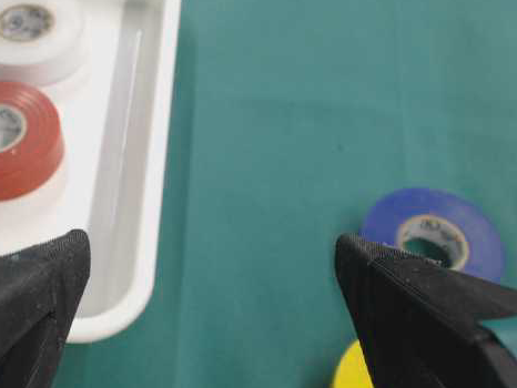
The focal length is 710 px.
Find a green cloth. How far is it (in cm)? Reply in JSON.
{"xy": [343, 82], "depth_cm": 45.4}
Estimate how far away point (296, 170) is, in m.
0.413
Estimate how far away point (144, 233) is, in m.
0.336
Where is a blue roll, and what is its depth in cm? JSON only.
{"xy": [436, 217], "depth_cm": 37.8}
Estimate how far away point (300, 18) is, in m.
0.486
